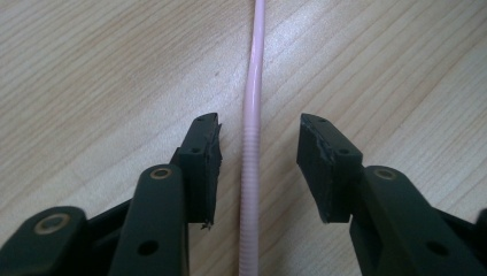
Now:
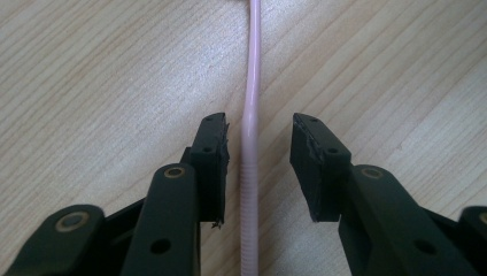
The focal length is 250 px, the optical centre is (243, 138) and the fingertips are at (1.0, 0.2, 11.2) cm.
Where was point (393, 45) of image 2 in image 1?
[387, 32]
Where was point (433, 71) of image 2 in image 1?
[427, 56]
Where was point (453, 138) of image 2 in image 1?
[453, 121]
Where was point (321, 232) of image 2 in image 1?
[331, 235]
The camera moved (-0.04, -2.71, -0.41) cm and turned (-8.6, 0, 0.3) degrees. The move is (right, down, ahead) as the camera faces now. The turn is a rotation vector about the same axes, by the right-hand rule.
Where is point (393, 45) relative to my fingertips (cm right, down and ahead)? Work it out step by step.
In image 1: (387, 32)
Lens distortion: small
With the camera's turn undone = (387, 32) rotated by (8.6, 0, -0.3) degrees = (398, -17)
Parallax in y = -17 - 45 = -62 px
Pixels from centre = -17 - 138 = -155 px
Depth = (focal length · move down - pixels from centre · move ahead) / parallax = (250 · (-2.71) - (-155) · (-0.41)) / (-62) = (-677.5 - 63.55) / (-62) = -741.05 / (-62) = 12.0 cm
Right of the camera = (x - centre x) · depth / focal length = (393 - 243) · 12.0 / 250 = 7.2 cm
Down from the camera = (y - centre y) · depth / focal length = (45 - 138) · 12.0 / 250 = -4.5 cm
Offset = (right, down, depth) - fingertips = (7.2, -4.5, 12.0) - (1.0, 0.2, 11.2) = (6.2, -4.7, 0.8) cm
Between the fingers? no
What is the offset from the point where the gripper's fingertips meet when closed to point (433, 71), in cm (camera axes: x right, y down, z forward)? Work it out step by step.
In image 1: (427, 56)
Lens distortion: small
With the camera's turn undone = (427, 56) rotated by (8.6, 0, -0.3) degrees = (438, 11)
Parallax in y = 11 - 71 = -60 px
Pixels from centre = 11 - 138 = -127 px
Depth = (focal length · move down - pixels from centre · move ahead) / parallax = (250 · (-2.71) - (-127) · (-0.41)) / (-60) = (-677.5 - 52.07) / (-60) = -729.57 / (-60) = 12.2 cm
Right of the camera = (x - centre x) · depth / focal length = (433 - 243) · 12.2 / 250 = 9.3 cm
Down from the camera = (y - centre y) · depth / focal length = (71 - 138) · 12.2 / 250 = -3.3 cm
Offset = (right, down, depth) - fingertips = (9.3, -3.3, 12.2) - (1.0, 0.2, 11.2) = (8.3, -3.5, 1.0) cm
Between the fingers? no
